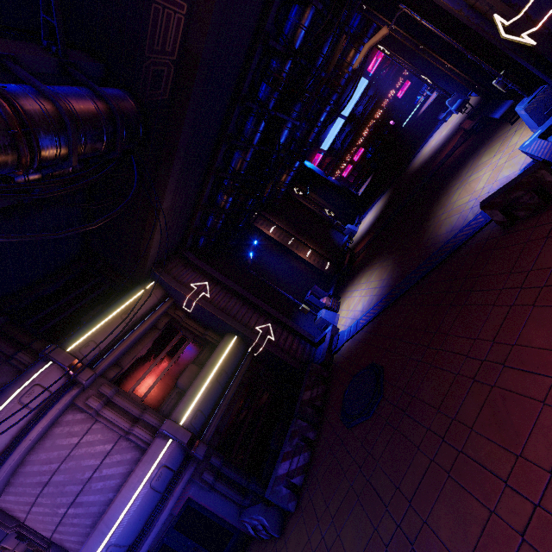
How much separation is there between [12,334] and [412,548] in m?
13.0

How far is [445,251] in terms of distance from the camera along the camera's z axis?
9305mm

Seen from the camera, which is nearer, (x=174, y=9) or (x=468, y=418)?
(x=468, y=418)

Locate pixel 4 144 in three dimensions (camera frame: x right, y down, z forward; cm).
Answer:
(-556, -269, 565)

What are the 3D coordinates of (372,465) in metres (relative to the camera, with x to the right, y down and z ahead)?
(2.30, 4.53, 6.60)

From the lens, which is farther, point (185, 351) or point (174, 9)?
point (185, 351)

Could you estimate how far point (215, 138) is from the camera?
1084 cm

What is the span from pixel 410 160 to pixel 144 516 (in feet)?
88.4

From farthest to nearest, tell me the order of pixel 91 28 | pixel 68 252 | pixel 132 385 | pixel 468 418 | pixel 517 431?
pixel 68 252, pixel 132 385, pixel 91 28, pixel 468 418, pixel 517 431

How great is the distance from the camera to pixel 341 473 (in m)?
7.41

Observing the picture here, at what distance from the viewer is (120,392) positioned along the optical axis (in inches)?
403

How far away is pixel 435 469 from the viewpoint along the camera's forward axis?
514cm

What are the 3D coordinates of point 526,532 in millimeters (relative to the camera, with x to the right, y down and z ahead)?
(3218, 3296, 3545)

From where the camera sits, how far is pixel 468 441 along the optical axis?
490cm

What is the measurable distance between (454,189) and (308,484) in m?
12.6

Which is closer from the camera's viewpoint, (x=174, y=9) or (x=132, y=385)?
(x=174, y=9)

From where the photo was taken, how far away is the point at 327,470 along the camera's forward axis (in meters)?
8.03

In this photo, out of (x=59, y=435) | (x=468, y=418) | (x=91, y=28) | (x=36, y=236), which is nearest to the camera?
(x=468, y=418)

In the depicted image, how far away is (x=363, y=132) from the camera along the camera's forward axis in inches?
1966

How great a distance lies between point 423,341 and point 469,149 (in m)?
10.7

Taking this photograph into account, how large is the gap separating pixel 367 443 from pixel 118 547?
301 inches

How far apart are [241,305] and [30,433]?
29.2 ft

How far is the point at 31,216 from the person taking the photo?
9.74 metres
